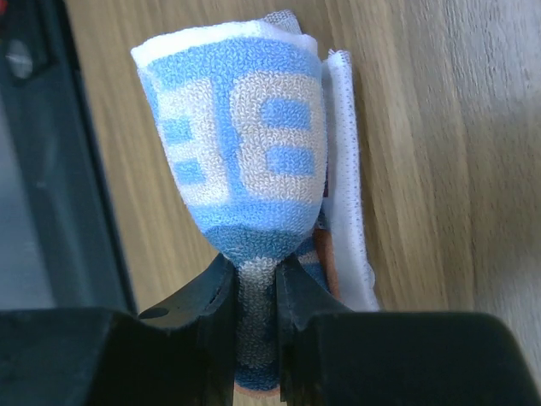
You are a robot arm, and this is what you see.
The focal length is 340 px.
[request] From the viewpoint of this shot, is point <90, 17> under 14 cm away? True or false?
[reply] false
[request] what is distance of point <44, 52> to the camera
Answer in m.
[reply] Estimated at 0.24 m.
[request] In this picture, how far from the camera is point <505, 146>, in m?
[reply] 0.11 m from the camera.
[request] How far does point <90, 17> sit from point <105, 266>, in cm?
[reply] Around 17 cm, point to point.
